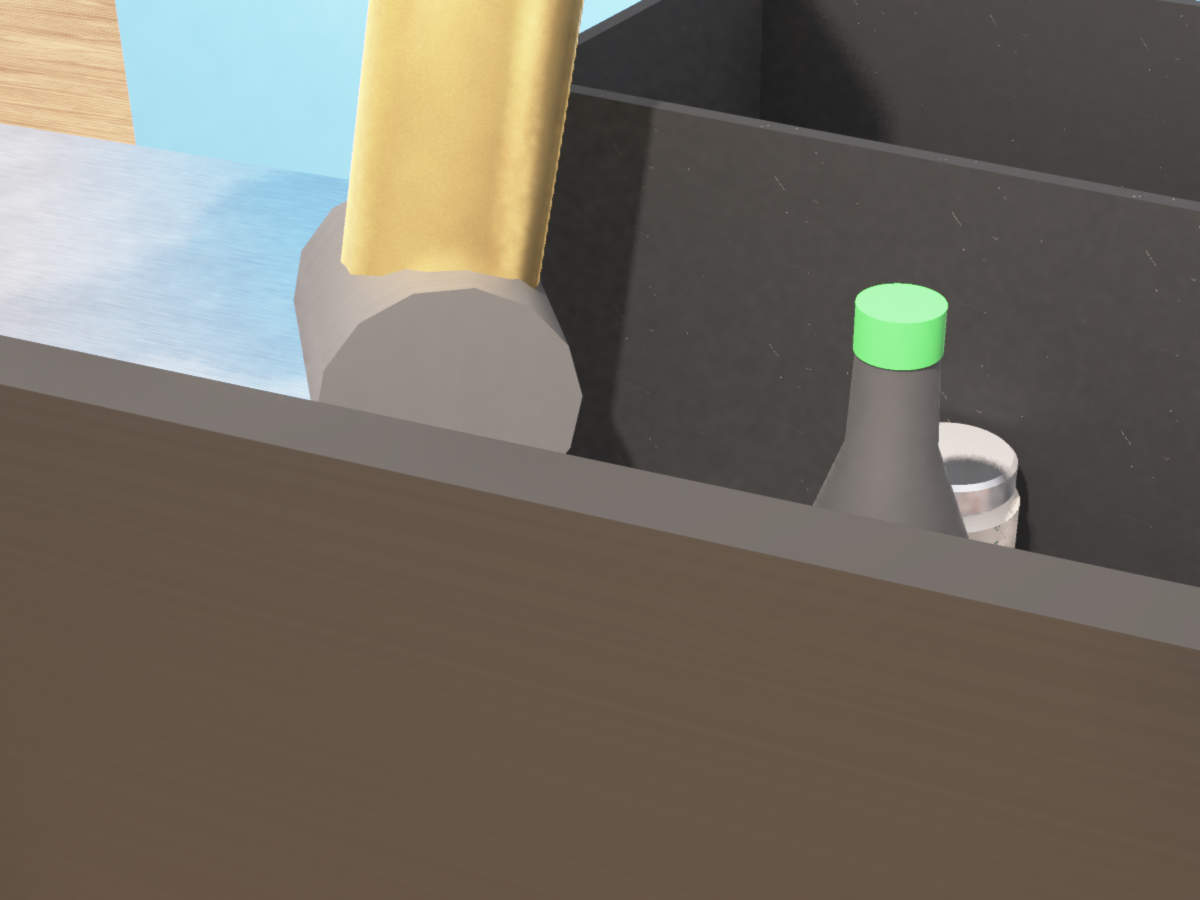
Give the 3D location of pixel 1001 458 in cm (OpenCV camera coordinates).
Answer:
(16.4, 0.3, 78.5)

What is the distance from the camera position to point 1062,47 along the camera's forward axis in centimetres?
98.3

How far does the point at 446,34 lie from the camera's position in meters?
0.693

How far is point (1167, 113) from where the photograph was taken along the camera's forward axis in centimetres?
97.0

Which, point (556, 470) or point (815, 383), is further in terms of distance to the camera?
point (815, 383)

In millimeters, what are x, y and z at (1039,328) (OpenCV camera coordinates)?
(178, -49, 777)

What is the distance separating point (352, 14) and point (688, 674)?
1281 mm

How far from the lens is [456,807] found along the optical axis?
436mm

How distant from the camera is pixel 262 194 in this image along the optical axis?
1321 mm

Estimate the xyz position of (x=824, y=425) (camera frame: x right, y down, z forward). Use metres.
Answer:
(0.100, -0.011, 0.854)

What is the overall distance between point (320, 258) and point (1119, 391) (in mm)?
330

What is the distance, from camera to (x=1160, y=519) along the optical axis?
78.7 cm

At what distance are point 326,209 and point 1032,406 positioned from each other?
637mm

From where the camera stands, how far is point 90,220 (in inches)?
50.66

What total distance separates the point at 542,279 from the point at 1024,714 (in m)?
0.566

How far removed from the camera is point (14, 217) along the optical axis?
1293mm

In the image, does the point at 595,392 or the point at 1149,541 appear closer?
the point at 1149,541

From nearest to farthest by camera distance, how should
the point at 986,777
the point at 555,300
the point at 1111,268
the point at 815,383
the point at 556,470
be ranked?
the point at 986,777
the point at 556,470
the point at 1111,268
the point at 815,383
the point at 555,300

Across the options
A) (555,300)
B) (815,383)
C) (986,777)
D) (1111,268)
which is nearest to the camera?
(986,777)

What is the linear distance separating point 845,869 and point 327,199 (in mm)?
980

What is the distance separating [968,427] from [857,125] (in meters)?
0.308

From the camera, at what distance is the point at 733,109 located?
3.484ft
